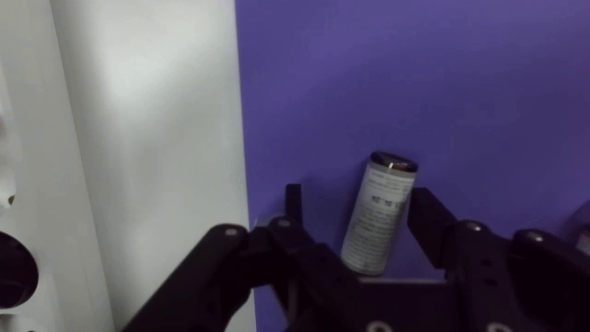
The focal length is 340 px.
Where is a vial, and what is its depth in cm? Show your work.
Pixel: (378, 221)
Edges: (353, 207), (401, 221)
Size in pixels = sqrt((401 - 353)^2 + (221 - 207)^2) = 50 px
Real size: about 2.6 cm
Distance from the camera = focal length * real size / size in pixels = 340 * 2.6 / 50 = 17.7 cm
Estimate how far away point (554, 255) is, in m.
0.107
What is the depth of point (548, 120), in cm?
18.0
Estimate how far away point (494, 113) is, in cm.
17.9
